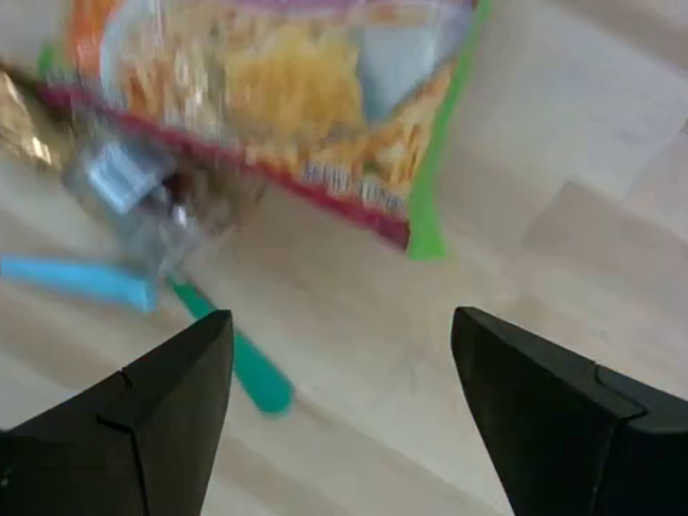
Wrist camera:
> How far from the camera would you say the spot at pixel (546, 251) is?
17.6 centimeters
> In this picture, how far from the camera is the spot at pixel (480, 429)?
9.7 centimeters
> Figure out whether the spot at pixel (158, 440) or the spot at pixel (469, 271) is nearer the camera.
the spot at pixel (158, 440)
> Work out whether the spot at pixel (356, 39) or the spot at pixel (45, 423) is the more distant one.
the spot at pixel (356, 39)
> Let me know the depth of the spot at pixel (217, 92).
12.7 centimeters
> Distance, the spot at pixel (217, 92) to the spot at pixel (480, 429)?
10.7 centimeters
